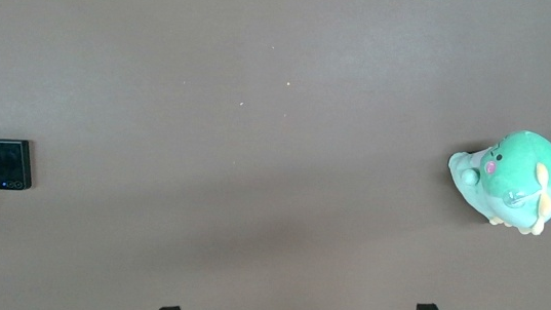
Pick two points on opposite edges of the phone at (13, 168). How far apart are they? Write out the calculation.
Physical size ~ 8.4 cm
Edge pixels: (13, 140), (13, 190)
Size in the image = 190 - 140 = 50 px
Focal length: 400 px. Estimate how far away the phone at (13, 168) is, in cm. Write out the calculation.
Depth = focal length * physical size / size in the image = 400 * 8.4 / 50 = 67.2 cm
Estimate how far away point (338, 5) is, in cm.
61.7
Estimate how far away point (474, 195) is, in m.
0.581
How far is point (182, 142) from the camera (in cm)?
65.5
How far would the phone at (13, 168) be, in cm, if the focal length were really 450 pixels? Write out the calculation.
Depth = focal length * physical size / size in the image = 450 * 8.4 / 50 = 75.6 cm
